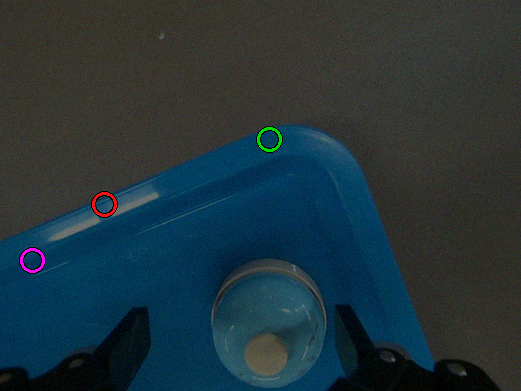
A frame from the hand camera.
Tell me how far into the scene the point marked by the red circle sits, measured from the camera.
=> 15.7 cm.
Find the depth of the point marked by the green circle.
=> 14.8 cm.
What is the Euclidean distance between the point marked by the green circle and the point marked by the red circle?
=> 8.9 cm.
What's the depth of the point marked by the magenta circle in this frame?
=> 16.9 cm.
